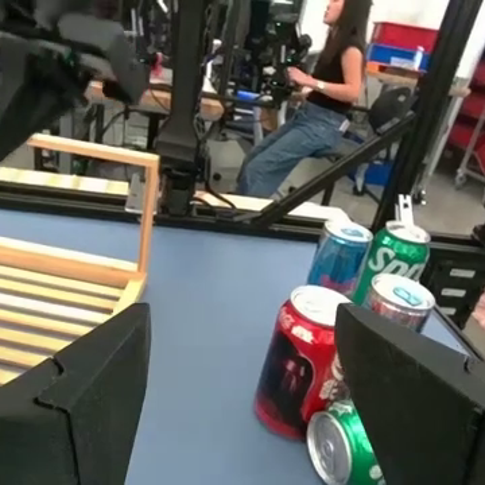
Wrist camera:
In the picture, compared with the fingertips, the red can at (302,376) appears lower.
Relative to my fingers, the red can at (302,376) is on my right.
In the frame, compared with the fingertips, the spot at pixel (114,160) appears higher.
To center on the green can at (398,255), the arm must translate right.
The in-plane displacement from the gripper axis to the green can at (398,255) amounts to 20.9 centimeters right and 12.3 centimeters down.
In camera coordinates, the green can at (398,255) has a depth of 49.4 centimeters.
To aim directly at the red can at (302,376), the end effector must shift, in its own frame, down.
